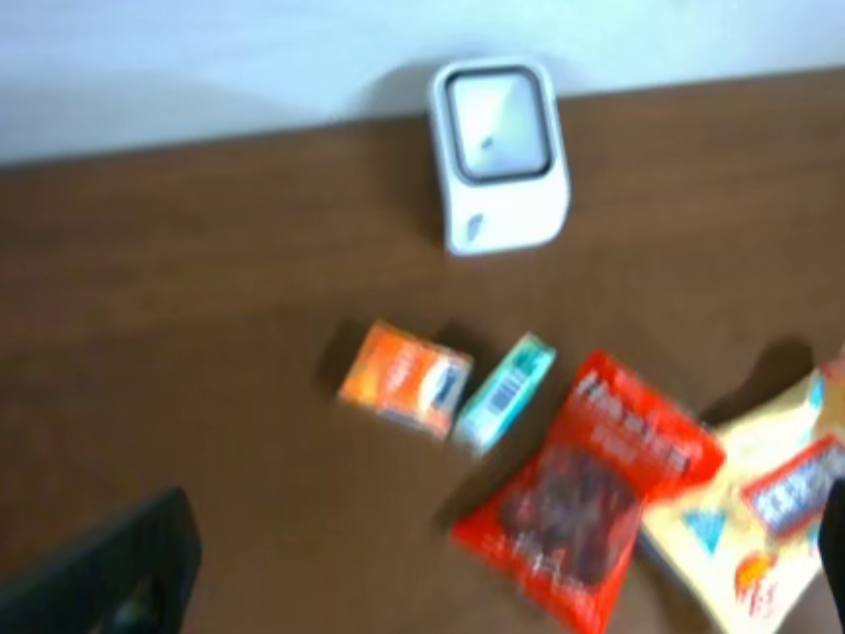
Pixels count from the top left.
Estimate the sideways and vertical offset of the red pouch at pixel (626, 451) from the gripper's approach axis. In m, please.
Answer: Right: 0.072 m; down: 0.197 m
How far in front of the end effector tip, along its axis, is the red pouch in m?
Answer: 0.249 m
